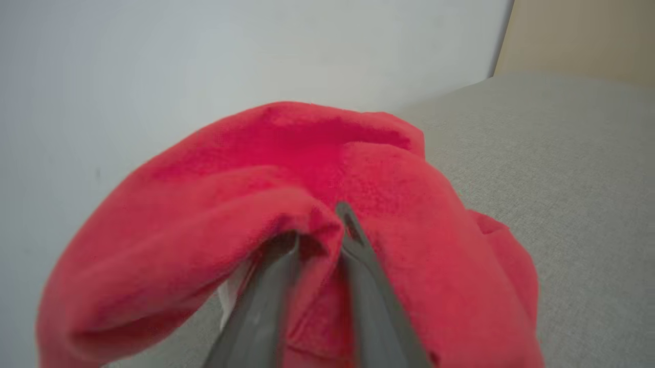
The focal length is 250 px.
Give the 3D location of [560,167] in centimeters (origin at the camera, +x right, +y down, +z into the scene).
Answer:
(22.7, -3.5, 23.6)

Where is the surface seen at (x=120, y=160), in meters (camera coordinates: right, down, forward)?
(-0.283, -0.058, 0.332)

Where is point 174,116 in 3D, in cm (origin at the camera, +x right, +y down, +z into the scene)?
(-22.0, -12.5, 35.1)

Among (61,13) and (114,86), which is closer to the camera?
(61,13)

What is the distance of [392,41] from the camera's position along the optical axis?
1.615 feet

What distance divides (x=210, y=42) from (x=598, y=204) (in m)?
0.46

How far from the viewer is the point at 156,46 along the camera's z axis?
0.992 feet

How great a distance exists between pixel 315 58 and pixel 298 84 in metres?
0.05

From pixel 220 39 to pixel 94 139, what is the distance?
212 mm

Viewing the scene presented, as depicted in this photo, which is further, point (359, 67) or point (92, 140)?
point (359, 67)

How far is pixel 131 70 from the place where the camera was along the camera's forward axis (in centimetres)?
29.8

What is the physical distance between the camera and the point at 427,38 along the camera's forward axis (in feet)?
1.75

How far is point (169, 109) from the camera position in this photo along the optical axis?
34.4cm

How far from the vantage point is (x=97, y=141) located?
30.8 cm

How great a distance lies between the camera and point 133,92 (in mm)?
310

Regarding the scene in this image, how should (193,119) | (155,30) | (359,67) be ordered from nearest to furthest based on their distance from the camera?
(155,30)
(193,119)
(359,67)

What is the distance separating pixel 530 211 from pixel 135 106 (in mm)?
448

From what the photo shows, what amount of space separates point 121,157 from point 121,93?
8.4 cm

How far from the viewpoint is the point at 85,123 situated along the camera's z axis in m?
0.29

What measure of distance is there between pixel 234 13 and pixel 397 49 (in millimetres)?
327

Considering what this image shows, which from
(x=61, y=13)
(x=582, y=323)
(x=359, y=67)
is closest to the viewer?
(x=582, y=323)

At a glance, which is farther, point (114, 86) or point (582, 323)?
point (114, 86)

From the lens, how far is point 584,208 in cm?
18.9
